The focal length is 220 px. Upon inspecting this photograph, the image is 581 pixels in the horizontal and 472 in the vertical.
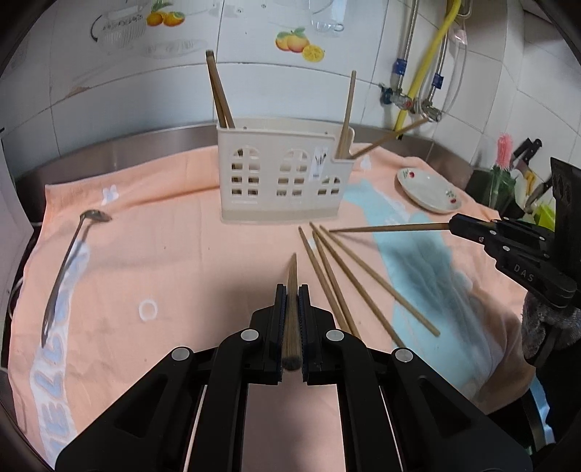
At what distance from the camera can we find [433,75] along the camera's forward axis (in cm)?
38.2

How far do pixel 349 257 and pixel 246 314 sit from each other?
0.539 feet

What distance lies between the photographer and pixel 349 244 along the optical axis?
33.0 cm

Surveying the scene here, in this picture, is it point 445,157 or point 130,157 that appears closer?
point 130,157

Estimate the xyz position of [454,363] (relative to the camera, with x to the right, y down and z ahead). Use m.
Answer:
(0.208, 0.166, 0.194)

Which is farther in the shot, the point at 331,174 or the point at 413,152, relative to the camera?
the point at 413,152

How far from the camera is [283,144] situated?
255mm

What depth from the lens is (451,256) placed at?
341mm

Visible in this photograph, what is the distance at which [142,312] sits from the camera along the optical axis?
0.20m

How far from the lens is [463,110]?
443 millimetres

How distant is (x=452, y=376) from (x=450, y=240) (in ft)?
0.93

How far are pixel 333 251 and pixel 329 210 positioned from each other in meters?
0.08

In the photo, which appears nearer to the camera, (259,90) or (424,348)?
(424,348)

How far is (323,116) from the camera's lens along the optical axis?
426 mm

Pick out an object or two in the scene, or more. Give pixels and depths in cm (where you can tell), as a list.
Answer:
- brown wooden chopstick [292, 267]
- metal ladle [56, 288]
- beige utensil holder [283, 182]: 29.4 cm

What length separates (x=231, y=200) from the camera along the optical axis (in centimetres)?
30.4

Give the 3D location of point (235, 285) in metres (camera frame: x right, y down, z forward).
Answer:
(-0.066, 0.059, 0.249)

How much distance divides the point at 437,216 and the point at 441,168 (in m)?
0.27
